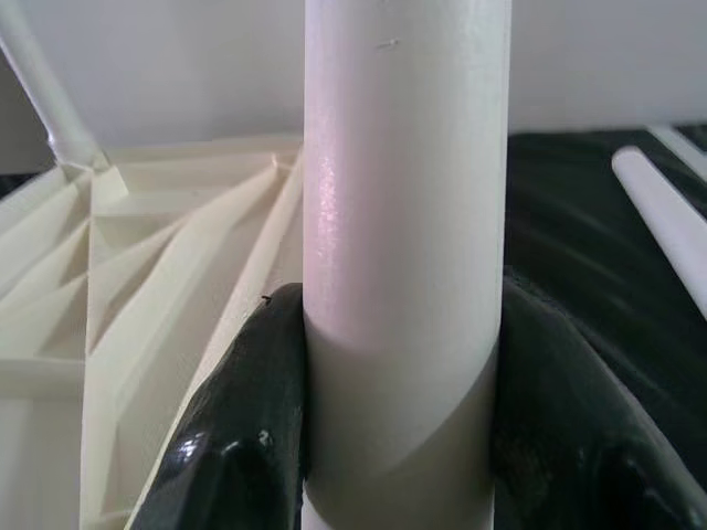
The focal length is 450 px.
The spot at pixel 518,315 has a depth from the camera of 2.8 inches.
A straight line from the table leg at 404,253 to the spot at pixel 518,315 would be 0.9 inches long.
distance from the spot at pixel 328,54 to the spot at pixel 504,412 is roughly 2.3 inches
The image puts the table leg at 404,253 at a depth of 2.5 inches.
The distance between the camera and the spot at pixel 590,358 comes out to 2.4 inches.
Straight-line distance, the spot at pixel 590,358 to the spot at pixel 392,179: 1.5 inches.
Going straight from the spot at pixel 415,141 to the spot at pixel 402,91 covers 0.3 inches.
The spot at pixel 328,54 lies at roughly 2.6 inches from the camera.
